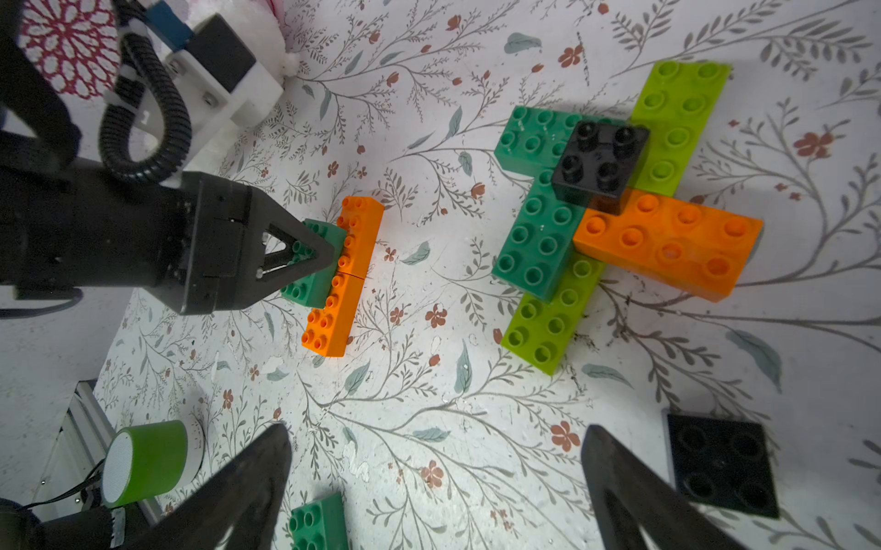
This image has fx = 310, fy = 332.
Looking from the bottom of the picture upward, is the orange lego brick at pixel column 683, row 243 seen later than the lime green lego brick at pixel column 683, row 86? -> no
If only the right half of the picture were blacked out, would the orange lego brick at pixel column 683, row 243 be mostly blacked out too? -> yes
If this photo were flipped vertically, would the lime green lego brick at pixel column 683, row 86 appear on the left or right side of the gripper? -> right
